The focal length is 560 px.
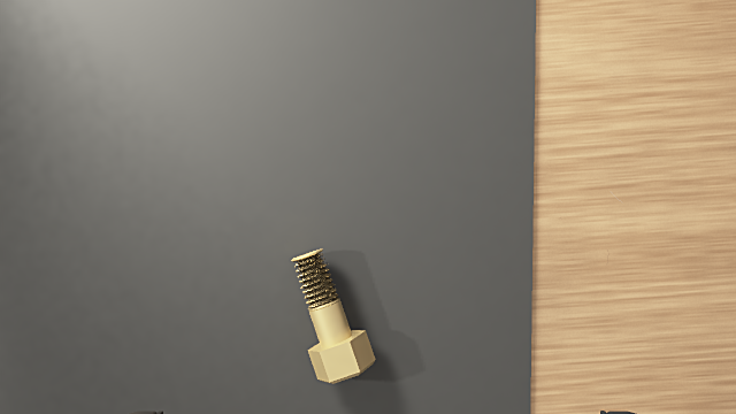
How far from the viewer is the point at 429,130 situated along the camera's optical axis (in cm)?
34.8

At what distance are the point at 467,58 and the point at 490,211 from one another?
3.75 inches

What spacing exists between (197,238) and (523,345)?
0.693 ft

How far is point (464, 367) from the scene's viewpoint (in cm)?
34.6

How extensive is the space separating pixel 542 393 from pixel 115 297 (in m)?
0.270

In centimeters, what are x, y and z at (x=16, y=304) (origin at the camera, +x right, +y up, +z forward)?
(-21.9, -6.1, 35.2)

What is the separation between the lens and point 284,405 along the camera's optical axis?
1.141 feet

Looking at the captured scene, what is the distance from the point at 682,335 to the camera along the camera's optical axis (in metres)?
0.345

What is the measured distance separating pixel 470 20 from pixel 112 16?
0.223m

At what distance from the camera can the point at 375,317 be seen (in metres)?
0.347

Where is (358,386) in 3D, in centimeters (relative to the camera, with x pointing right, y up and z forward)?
(-0.6, -11.1, 34.7)

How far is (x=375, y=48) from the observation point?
0.349 metres

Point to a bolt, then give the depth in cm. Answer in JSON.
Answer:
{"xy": [331, 326], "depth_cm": 32.3}

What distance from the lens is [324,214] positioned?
349 mm

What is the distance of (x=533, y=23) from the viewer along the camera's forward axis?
347 millimetres
